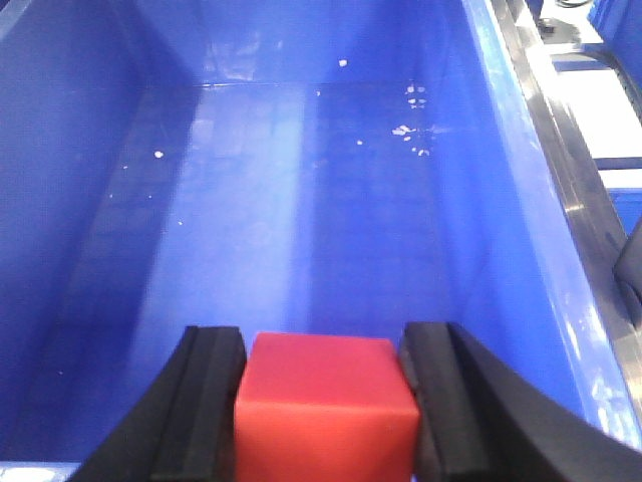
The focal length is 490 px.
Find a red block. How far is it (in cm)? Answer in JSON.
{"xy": [328, 412], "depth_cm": 8.8}
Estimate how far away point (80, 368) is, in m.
0.374
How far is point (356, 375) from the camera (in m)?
0.099
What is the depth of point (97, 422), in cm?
34.9
